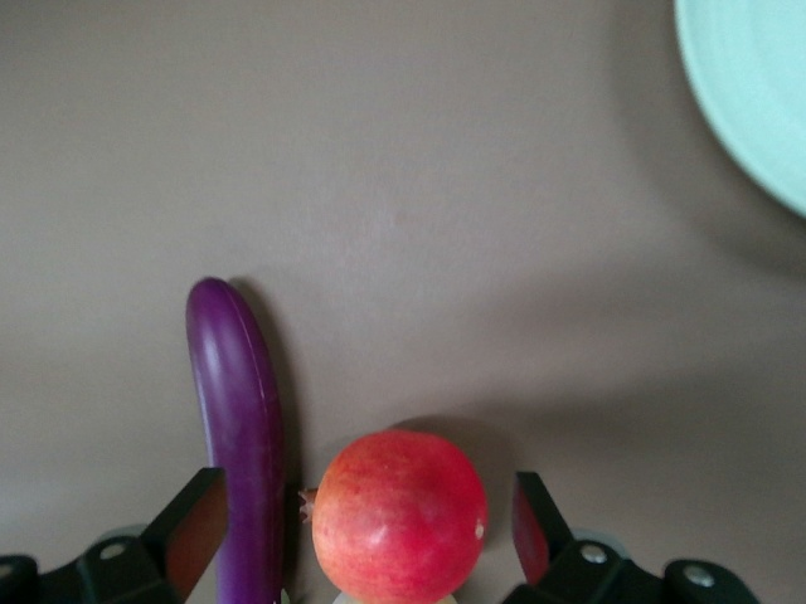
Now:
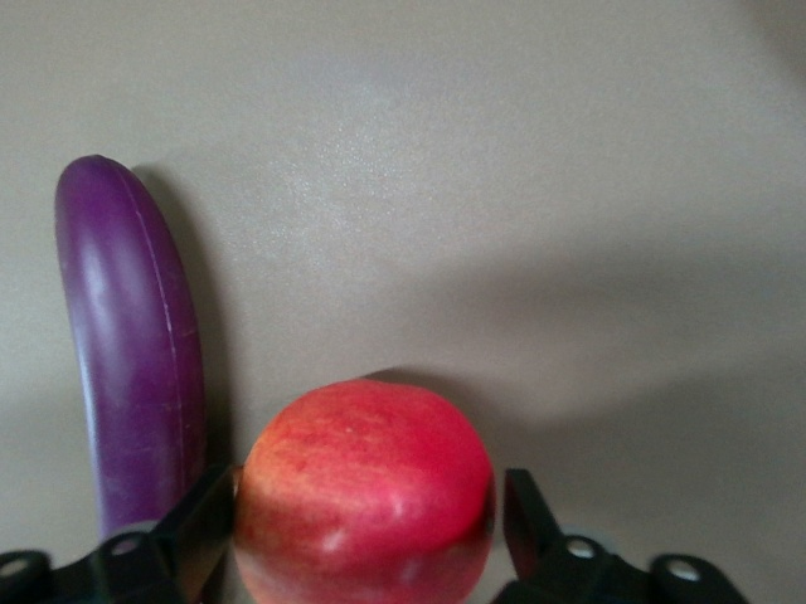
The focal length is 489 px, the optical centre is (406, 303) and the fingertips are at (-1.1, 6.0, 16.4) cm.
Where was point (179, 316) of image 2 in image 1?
[267, 386]
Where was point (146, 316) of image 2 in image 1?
[247, 388]
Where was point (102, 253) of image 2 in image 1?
[217, 346]
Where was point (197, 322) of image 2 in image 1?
[277, 389]
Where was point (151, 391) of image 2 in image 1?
[251, 439]
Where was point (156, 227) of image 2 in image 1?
[250, 324]
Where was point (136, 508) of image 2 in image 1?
[243, 519]
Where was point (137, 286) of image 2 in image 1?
[240, 367]
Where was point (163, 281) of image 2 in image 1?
[257, 363]
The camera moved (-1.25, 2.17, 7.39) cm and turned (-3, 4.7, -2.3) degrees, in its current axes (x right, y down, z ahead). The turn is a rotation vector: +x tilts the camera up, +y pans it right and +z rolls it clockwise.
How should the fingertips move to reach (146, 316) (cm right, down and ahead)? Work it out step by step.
In image 1: (247, 388)
Lens distortion: small
Without the rotation = (247, 388) rotated by (3, -4.7, 2.3) degrees = (200, 357)
Shift in x = 200 - 146 = 54 px
Pixels from centre = 200 - 406 = -206 px
Depth = (focal length × move right - pixels from centre × move ahead) / shift = (489 × (-1.25) - (-206) × 7.39) / 54 = (-611.25 - (-1522.34)) / 54 = 911.09 / 54 = 16.9 cm
Right of the camera = (x - centre x) × depth / focal length = (146 - 406) × 16.9 / 489 = -9.0 cm
Down from the camera = (y - centre y) × depth / focal length = (316 - 303) × 16.9 / 489 = 0.4 cm
From the fingertips = (right, down, depth) - fingertips = (-9.0, 0.4, 16.9) - (-1.1, 6.0, 16.4) = (-7.9, -5.6, 0.5) cm
If I closed now, would that point be between the fingertips? no
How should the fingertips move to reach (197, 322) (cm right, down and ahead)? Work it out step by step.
In image 1: (277, 389)
Lens distortion: small
Without the rotation = (277, 389) rotated by (3, -4.7, 2.3) degrees = (231, 359)
Shift in y = 359 - 322 = 37 px
Pixels from centre = 359 - 303 = 56 px
Depth = (focal length × move down - pixels from centre × move ahead) / shift = (489 × 2.17 - 56 × 7.39) / 37 = (1061.13 - 413.84) / 37 = 647.29 / 37 = 17.5 cm
Right of the camera = (x - centre x) × depth / focal length = (197 - 406) × 17.5 / 489 = -7.5 cm
Down from the camera = (y - centre y) × depth / focal length = (322 - 303) × 17.5 / 489 = 0.7 cm
From the fingertips = (right, down, depth) - fingertips = (-7.5, 0.7, 17.5) - (-1.1, 6.0, 16.4) = (-6.4, -5.3, 1.1) cm
If I closed now, would that point be between the fingertips? no
